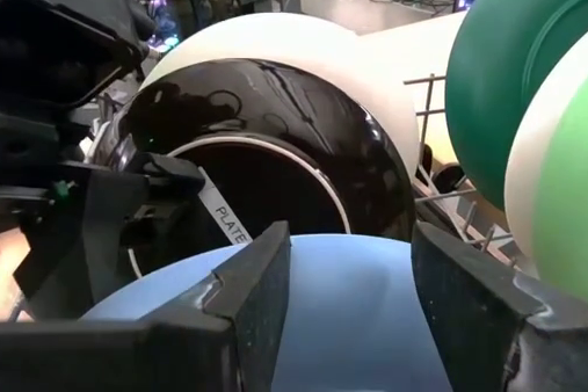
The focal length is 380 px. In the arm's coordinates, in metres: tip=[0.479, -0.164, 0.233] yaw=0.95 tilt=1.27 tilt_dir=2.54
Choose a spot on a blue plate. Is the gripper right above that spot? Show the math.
Blue plate: pixel (357, 341)
Going straight down, the gripper lands at: (353, 263)
Gap right in the image: about 0.000 m
Gap up in the image: about -0.014 m
Image right, in the arm's axes = (cos(yaw), sin(yaw)) = (cos(0.95), sin(0.95)) = (0.582, 0.813)
Image up, in the arm's axes = (-sin(yaw), cos(yaw)) = (-0.813, 0.582)
Move = gap right * image right + gap up * image up = 0.000 * (0.582, 0.813) + (-0.014) * (-0.813, 0.582) = (0.011, -0.008) m
Goal = tip + move = (0.479, -0.164) + (0.011, -0.008) = (0.490, -0.172) m
Length of the move = sqrt(0.011^2 + (-0.008)^2) = 0.014 m
Lined up (within 0.02 m)? 0.014 < 0.02, so yes
